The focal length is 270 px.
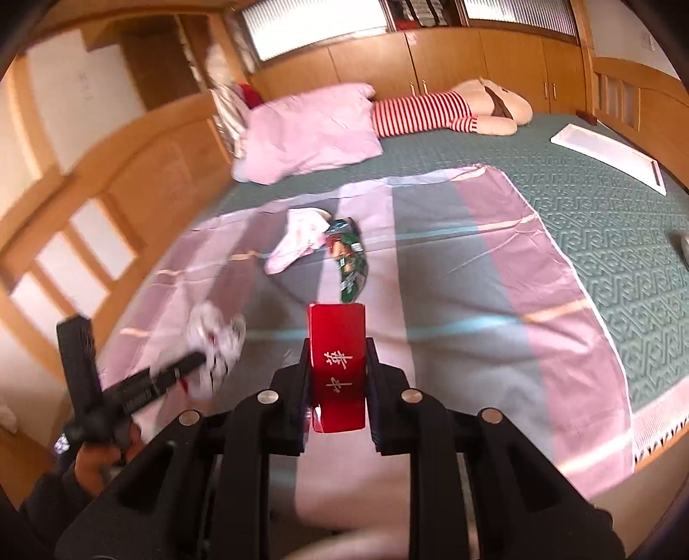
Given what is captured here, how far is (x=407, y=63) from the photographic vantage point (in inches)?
37.34

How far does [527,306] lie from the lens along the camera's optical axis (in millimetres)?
299

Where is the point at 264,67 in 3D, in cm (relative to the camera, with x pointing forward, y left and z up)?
(105.9, 42.2, 116.4)

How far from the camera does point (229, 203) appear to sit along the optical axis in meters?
0.89

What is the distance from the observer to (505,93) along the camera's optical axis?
71.3 cm

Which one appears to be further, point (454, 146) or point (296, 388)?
point (454, 146)

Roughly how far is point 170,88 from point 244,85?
163.8 cm

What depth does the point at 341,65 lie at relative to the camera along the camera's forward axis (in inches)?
39.89

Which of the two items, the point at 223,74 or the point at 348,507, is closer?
the point at 348,507

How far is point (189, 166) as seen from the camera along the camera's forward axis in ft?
2.63

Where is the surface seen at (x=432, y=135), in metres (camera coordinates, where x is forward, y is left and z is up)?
(0.845, -0.344, 0.543)

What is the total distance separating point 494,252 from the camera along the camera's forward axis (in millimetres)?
384

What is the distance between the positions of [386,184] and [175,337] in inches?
23.83

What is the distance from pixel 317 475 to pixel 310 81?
1.52 metres

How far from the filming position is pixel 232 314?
459mm

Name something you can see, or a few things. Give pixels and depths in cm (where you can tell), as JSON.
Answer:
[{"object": "green wrapper", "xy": [351, 263], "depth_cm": 41.8}, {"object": "red carton", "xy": [338, 366], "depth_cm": 9.8}, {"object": "bed", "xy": [603, 241]}]

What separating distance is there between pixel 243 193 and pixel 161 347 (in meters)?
0.67

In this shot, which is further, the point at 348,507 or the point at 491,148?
the point at 491,148
